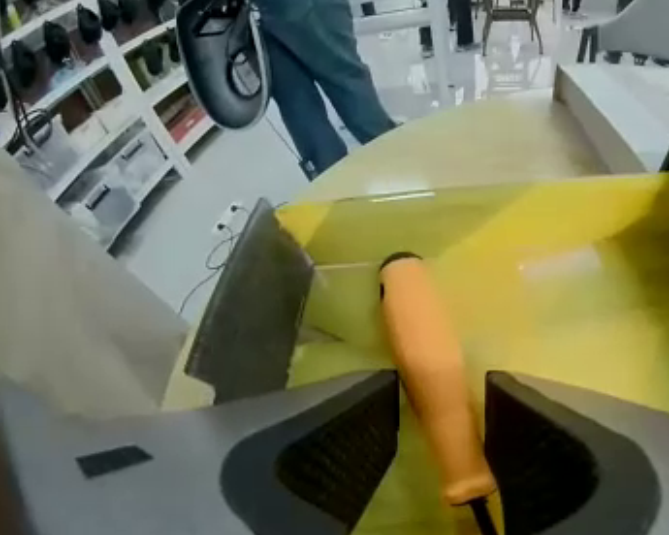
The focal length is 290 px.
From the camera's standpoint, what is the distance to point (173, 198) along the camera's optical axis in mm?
2190

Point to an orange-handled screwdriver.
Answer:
[421, 365]

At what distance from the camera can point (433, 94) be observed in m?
1.804

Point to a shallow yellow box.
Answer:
(652, 307)

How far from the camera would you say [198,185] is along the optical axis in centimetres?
213.6

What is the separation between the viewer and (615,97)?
0.122 metres

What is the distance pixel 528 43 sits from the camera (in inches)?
77.22

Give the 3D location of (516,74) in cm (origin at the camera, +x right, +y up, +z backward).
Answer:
(131.5, 151.7, -167.0)

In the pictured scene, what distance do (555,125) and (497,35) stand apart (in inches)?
136.26

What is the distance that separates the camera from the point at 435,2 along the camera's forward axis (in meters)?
1.101

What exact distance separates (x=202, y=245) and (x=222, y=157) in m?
0.915

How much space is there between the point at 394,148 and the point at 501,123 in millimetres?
97

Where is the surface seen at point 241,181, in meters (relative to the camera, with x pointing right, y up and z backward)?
(-0.611, 0.531, -1.907)

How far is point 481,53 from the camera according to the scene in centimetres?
204.5

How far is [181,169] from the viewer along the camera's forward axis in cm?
236.5
